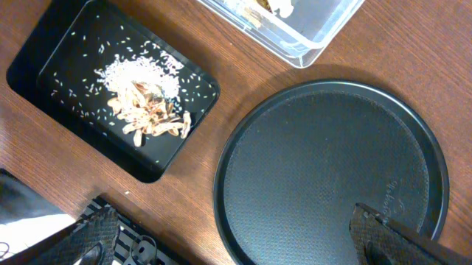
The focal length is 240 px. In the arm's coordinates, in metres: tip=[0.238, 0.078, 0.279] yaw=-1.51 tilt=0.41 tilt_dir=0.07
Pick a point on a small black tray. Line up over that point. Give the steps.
Small black tray: pixel (82, 25)
Where the gripper would land: (237, 145)
Gap right in the picture ≈ -0.245 m
Gap up in the picture ≈ 0.188 m
Picture right, in the arm's axes = (cos(yaw), sin(yaw)) = (cos(-1.51), sin(-1.51)) = (0.061, -0.998)
Picture up, in the arm's axes = (-sin(yaw), cos(yaw)) = (0.998, 0.061)
Move = gap right × picture right + gap up × picture up = -0.245 × (0.061, -0.998) + 0.188 × (0.998, 0.061) = (0.173, 0.256) m
Goal = tip + move = (0.238, 0.078) + (0.173, 0.256) = (0.411, 0.334) m
Distance to move = √(0.173² + 0.256²) = 0.309 m
Already lined up (within 0.02 m)? 0.309 ≥ 0.02, so no
